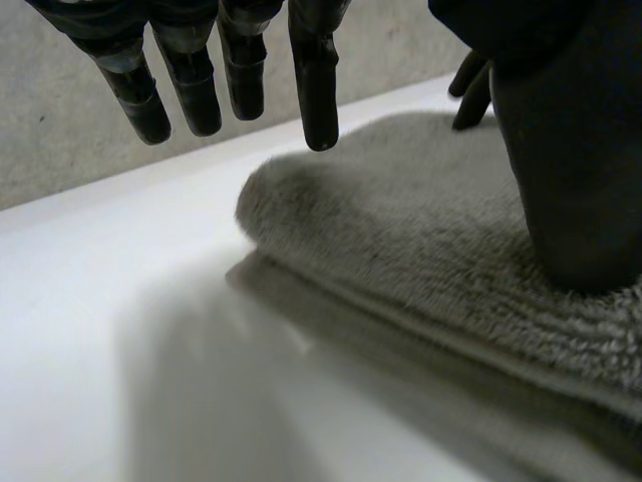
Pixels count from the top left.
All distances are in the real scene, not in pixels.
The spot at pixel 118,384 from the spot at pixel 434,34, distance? About 89.5 cm
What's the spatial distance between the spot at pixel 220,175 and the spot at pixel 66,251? About 18.6 cm
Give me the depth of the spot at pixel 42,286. About 27.7 cm
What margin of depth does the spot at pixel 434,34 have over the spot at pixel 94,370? About 64.9 cm
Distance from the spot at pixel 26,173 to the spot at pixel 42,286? About 36.1 cm
